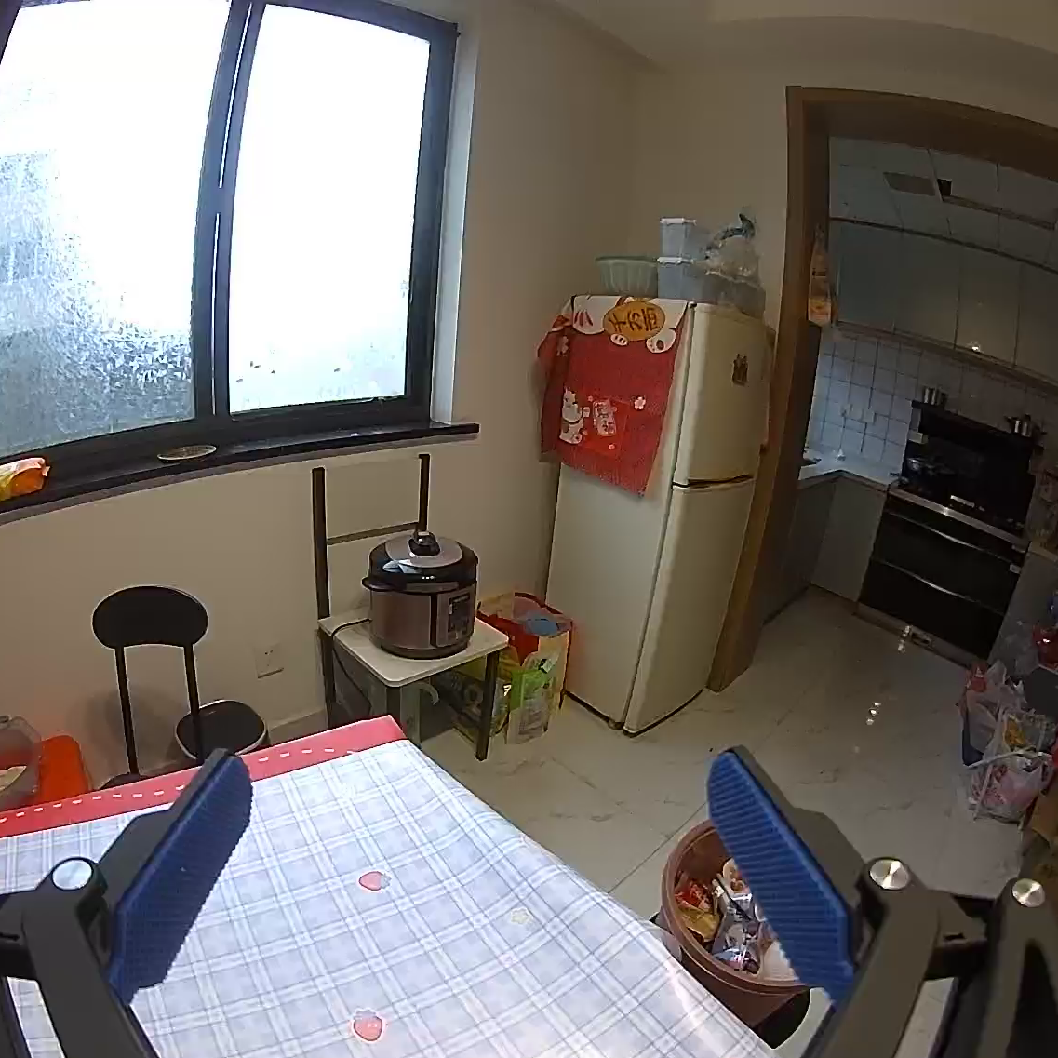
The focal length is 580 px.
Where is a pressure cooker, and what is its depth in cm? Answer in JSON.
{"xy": [421, 577], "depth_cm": 132.9}
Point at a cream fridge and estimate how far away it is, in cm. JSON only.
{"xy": [638, 569], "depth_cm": 166.8}
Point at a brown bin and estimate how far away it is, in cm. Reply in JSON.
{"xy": [701, 854], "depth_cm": 62.3}
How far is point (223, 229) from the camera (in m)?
1.10
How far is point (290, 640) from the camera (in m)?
1.59
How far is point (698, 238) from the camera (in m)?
1.30
